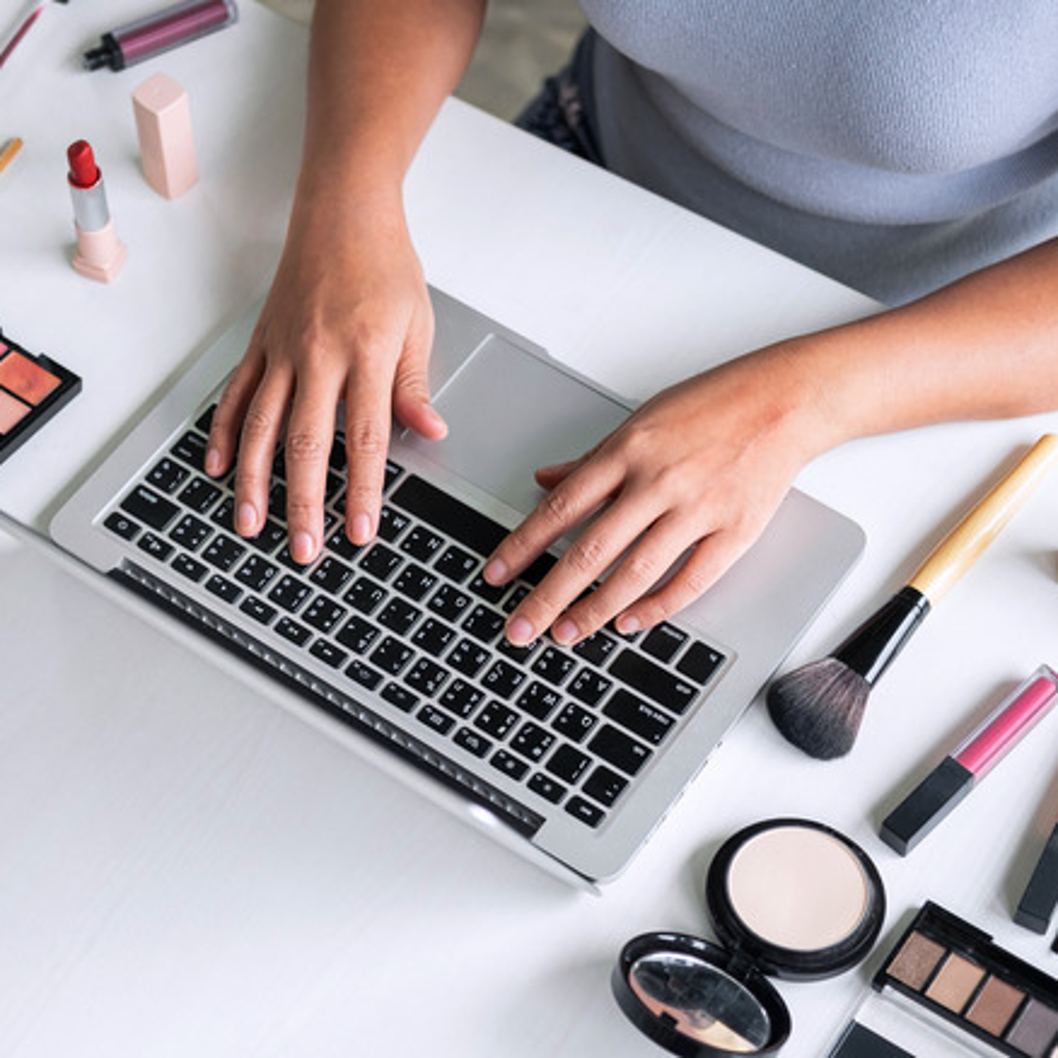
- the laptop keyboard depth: 116.7 centimetres
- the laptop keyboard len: 27.9 centimetres
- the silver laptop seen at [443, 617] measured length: 33.1 centimetres
